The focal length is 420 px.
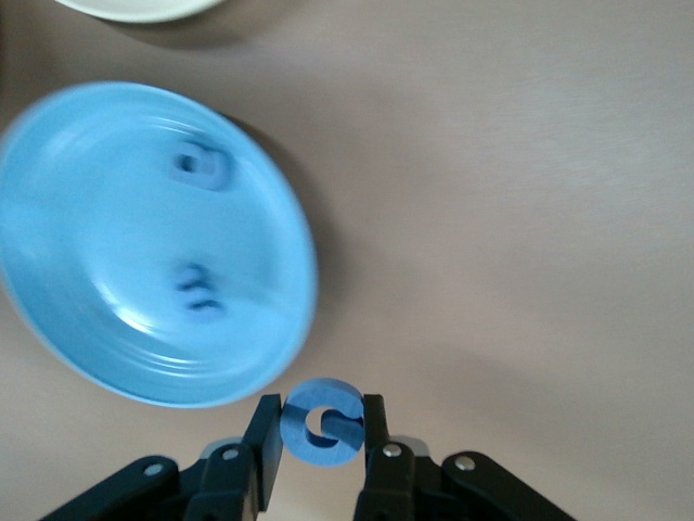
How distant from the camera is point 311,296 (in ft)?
0.855

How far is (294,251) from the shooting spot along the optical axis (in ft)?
0.796

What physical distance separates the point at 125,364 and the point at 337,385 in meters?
0.201

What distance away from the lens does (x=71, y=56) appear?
0.231m

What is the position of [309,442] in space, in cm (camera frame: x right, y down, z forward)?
(-1.4, 6.5, 15.0)

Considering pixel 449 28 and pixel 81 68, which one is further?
pixel 81 68

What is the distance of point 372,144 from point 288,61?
0.061m

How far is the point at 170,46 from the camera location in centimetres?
22.3

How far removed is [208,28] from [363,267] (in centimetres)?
15.4

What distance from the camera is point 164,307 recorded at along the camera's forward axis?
0.901ft

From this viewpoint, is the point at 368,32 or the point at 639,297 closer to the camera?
the point at 368,32

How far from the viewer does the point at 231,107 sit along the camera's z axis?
0.230m

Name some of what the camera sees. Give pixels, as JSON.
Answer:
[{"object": "blue letter", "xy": [321, 422]}]

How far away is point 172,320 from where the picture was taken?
277 millimetres

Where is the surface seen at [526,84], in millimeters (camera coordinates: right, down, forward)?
(89, -89, 208)

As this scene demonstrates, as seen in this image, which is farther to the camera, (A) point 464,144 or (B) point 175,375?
(B) point 175,375

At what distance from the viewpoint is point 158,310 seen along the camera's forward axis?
0.276 m

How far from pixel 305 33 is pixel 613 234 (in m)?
0.196
